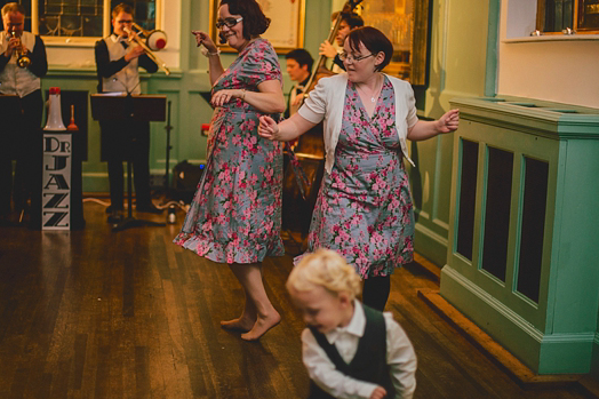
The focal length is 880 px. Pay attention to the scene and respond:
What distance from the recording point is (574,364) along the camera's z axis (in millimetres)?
3549

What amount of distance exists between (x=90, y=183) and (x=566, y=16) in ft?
17.5

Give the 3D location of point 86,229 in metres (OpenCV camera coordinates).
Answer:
(-1.61, 0.22, 6.64)

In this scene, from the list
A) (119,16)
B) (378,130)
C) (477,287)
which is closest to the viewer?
(378,130)

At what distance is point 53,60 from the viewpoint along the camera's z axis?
812 cm

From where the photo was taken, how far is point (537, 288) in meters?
3.62

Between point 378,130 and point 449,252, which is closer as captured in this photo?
point 378,130

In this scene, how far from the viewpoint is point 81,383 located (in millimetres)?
3479

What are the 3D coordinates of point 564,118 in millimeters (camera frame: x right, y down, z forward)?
(1001, -307, 3352)

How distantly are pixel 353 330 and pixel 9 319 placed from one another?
109 inches

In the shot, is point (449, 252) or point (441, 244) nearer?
point (449, 252)

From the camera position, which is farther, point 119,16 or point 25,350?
point 119,16

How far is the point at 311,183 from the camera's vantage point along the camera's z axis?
5850mm

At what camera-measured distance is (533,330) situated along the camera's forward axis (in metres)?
3.61

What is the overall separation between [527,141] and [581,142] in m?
0.33

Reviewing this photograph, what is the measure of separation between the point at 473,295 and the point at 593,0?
146 centimetres

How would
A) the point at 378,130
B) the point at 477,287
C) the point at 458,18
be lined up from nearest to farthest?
1. the point at 378,130
2. the point at 477,287
3. the point at 458,18

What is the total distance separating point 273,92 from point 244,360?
116 cm

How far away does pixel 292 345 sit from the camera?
4.02m

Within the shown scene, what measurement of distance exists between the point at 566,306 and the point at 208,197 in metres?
1.59

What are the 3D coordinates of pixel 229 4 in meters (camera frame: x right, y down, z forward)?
(-0.30, -0.83, 3.76)

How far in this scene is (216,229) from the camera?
12.8 feet

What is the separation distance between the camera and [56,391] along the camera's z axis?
11.1ft
